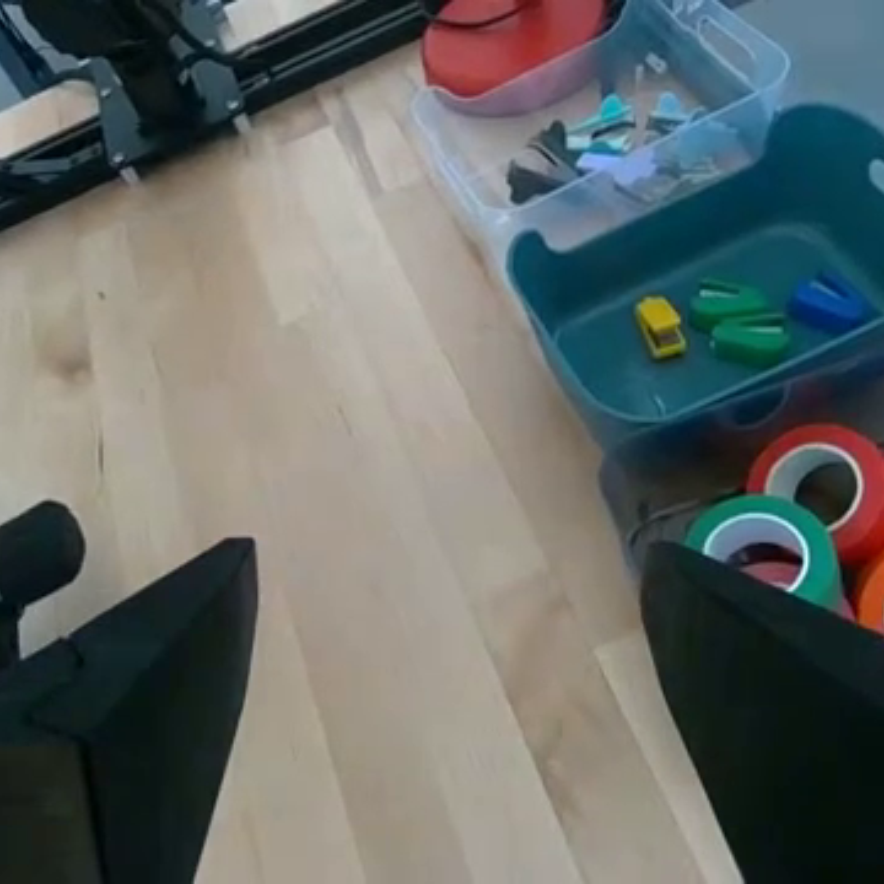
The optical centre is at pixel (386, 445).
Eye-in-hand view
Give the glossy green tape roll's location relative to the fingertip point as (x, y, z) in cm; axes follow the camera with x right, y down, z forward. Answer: [15.2, 1.7, 24.0]
